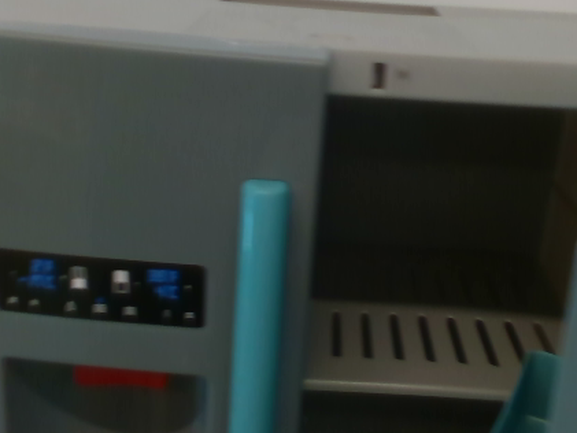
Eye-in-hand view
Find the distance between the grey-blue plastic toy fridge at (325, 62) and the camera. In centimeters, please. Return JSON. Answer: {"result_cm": 31.4}
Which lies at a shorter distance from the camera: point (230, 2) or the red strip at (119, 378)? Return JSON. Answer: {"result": "red strip at (119, 378)"}
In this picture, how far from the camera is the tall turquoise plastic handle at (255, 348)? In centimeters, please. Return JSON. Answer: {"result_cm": 33.3}
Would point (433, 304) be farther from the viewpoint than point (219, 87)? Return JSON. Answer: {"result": true}
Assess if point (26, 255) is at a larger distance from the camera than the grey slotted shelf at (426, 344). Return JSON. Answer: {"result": false}
